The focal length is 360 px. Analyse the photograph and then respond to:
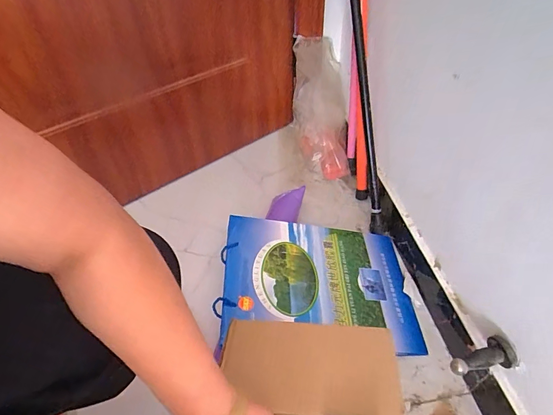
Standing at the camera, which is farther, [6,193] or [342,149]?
[342,149]

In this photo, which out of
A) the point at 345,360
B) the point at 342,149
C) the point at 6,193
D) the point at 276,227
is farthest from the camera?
the point at 342,149

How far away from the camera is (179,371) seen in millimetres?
314

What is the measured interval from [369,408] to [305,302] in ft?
0.824

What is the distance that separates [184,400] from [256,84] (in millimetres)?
930

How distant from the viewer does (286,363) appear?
42.7 centimetres

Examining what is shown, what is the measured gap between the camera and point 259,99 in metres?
1.101

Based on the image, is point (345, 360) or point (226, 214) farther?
point (226, 214)

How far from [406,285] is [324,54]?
623 millimetres

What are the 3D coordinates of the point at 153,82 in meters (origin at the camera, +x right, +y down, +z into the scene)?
(-0.268, -0.272, 0.793)

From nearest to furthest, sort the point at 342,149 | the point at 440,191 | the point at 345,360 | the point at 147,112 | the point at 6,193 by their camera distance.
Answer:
the point at 6,193, the point at 345,360, the point at 440,191, the point at 147,112, the point at 342,149

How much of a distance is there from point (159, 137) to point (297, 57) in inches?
15.96

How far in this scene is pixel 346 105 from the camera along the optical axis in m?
0.964

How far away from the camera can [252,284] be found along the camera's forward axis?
634 mm

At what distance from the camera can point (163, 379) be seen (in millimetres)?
313

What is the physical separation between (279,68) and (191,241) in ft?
1.868

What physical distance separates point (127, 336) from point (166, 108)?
64.0 centimetres

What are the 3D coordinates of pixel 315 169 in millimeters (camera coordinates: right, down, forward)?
(100, -97, 923)

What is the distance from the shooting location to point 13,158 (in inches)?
8.69

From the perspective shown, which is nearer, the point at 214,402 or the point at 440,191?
the point at 214,402

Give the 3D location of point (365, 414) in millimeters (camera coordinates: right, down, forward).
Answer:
(94, 218, 382)

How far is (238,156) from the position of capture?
100.7 cm

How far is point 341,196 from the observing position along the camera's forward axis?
2.865 ft
